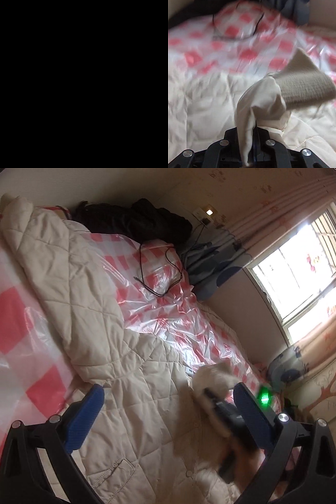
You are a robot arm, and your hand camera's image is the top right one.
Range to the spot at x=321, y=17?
61.3 cm or so.

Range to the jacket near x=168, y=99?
23.6 cm or so.

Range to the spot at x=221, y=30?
47.5 cm or so.

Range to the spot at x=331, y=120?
21.1 cm or so.

